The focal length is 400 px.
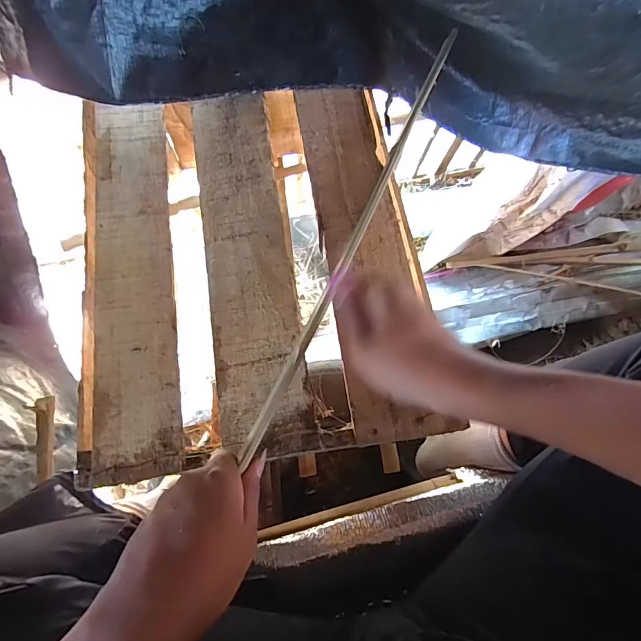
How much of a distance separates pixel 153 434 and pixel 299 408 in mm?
129

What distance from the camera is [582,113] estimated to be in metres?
0.635

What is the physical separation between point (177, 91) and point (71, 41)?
10.5 cm

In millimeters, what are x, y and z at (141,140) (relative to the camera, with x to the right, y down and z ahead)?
(-203, -203, 448)

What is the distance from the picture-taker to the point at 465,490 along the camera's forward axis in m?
0.502

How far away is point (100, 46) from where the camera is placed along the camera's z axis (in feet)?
1.349

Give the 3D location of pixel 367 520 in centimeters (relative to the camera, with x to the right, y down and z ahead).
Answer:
(6.0, 25.4, 50.3)

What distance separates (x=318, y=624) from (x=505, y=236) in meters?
0.960

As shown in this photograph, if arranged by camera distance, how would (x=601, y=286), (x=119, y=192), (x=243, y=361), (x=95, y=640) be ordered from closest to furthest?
(x=95, y=640) → (x=243, y=361) → (x=119, y=192) → (x=601, y=286)

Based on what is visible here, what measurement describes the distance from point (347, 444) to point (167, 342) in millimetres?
194

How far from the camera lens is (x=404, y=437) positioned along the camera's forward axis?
347 mm

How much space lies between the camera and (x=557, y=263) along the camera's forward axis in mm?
1103

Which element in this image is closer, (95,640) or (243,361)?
(95,640)

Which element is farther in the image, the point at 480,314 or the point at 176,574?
the point at 480,314

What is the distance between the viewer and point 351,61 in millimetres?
476

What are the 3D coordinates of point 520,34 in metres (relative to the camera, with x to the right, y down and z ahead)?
(0.203, -0.290, 0.401)

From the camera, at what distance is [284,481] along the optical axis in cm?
82.5

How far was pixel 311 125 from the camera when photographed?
17.82 inches

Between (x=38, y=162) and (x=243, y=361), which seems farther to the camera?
(x=38, y=162)

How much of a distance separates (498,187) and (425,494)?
731mm

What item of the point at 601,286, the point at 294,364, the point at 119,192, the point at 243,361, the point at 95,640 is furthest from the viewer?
the point at 601,286

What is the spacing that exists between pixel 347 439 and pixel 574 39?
0.472 meters

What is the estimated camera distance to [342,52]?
18.74 inches
